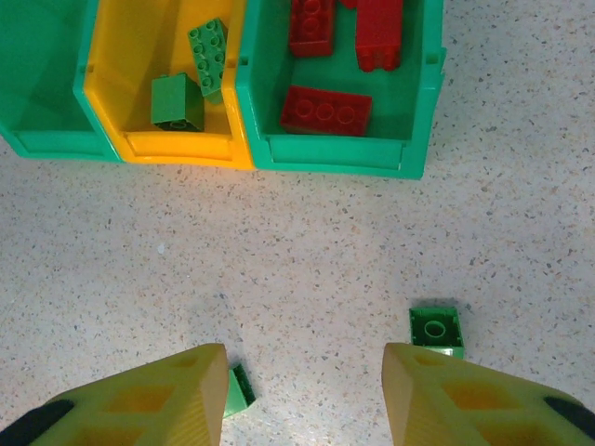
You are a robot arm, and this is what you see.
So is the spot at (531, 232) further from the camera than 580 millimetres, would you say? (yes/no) no
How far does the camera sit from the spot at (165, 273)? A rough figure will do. 321 millimetres
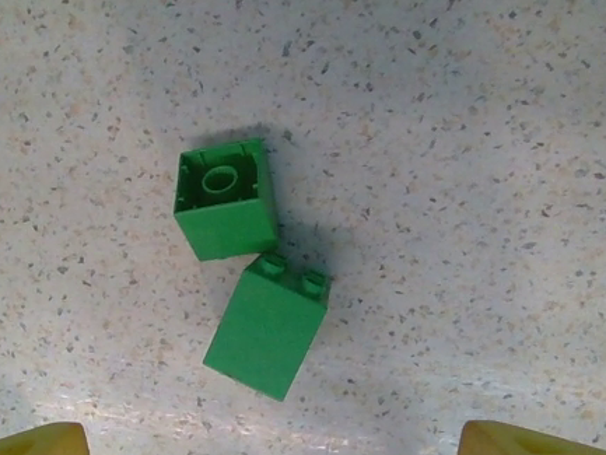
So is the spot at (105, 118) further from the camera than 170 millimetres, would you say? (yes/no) yes
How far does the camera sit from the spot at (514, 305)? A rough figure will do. 212 millimetres
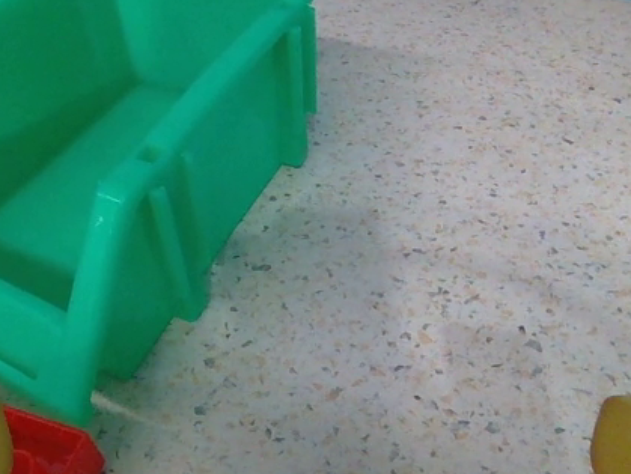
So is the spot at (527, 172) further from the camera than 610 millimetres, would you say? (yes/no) no
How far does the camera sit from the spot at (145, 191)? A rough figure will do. 152 millimetres
